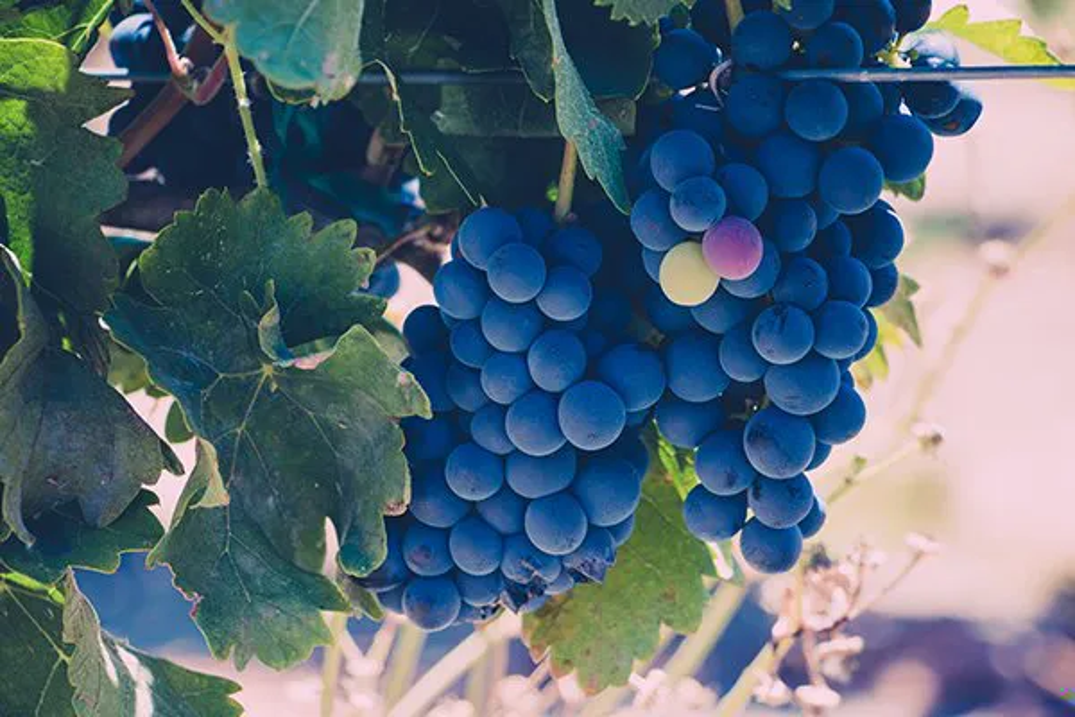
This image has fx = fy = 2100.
Prompt: Not the length, the width: how wide is the bunch of grapes at pixel x=516, y=423? Tell me briefly.
Response: It's about 5.8 cm across.

Prompt: how long is the blue grape at pixel x=541, y=472 actually, not in the image
Tell me briefly.
Response: close to 1.7 cm

Prompt: how long is the grape leaf at pixel x=271, y=413
Tell me briefly.
Response: About 11.5 cm.

Prompt: What's the biggest dimension of the bunch of grapes at pixel x=516, y=423? Tell me briefly.
Response: Maybe 10.0 cm.

Prompt: how wide would u say the vine stem at pixel x=567, y=183 is
Tell me briefly.
Response: It measures about 0.4 cm.

Prompt: Jaw opening for the single grape at pixel x=592, y=414? Tell me briefly.
Response: I'd estimate 1.6 cm.

Prompt: how far is it the single grape at pixel x=592, y=414 to the vine stem at pixel x=567, y=183
Tell me briefly.
Response: approx 6.0 cm

